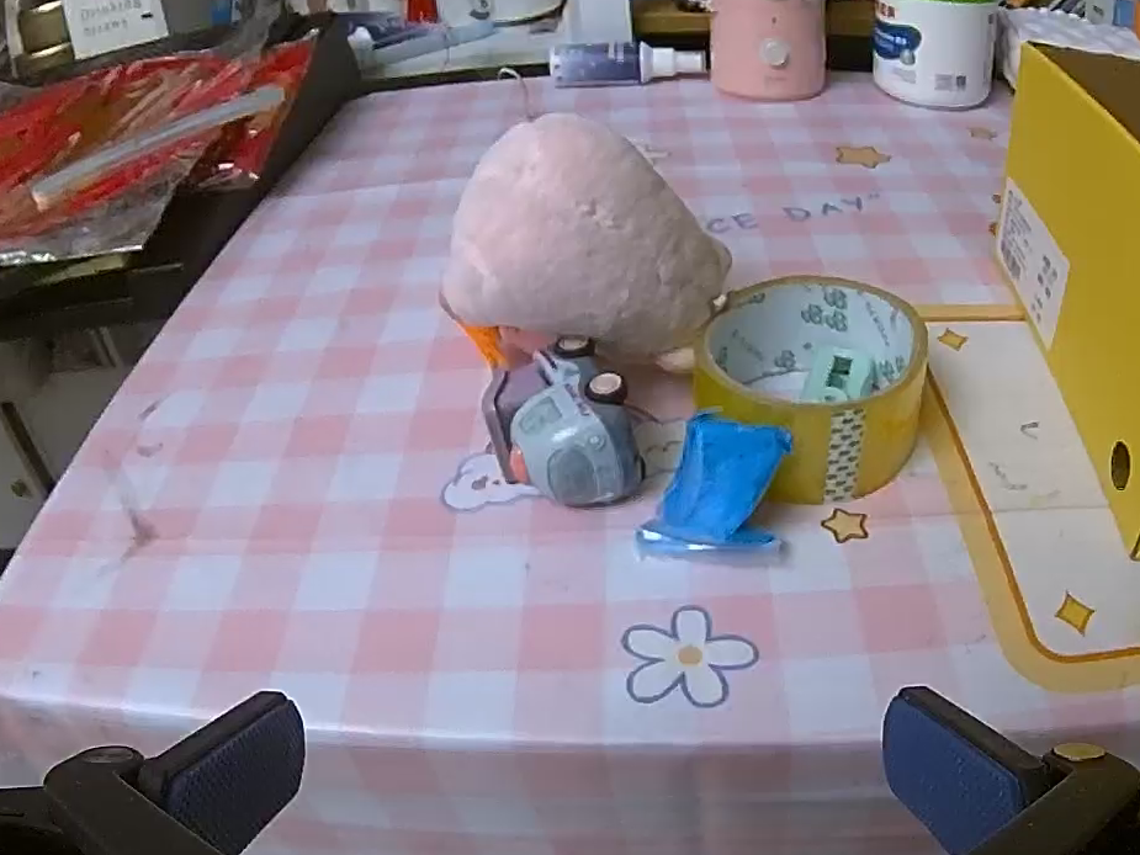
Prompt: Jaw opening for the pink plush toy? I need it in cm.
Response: 9.6 centimetres

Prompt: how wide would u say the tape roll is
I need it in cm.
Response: 7.9 centimetres

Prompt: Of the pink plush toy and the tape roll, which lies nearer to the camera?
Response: the pink plush toy

